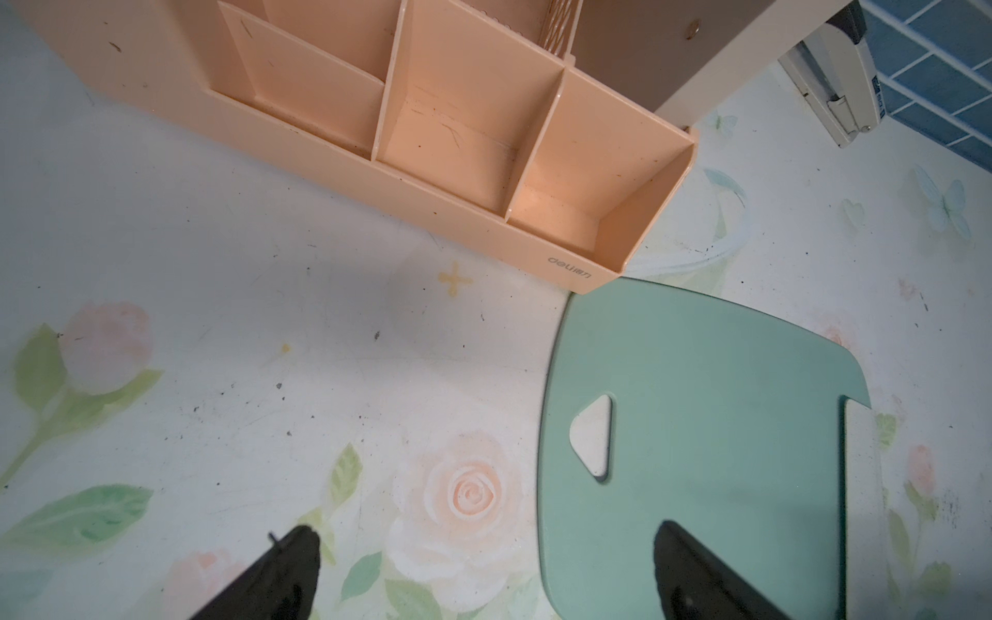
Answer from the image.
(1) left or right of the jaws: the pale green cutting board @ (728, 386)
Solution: Right.
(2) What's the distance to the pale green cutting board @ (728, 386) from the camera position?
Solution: 297 millimetres.
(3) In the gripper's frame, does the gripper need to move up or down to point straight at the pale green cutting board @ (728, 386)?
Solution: Down.
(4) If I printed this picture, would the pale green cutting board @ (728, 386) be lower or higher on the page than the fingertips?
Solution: Higher.
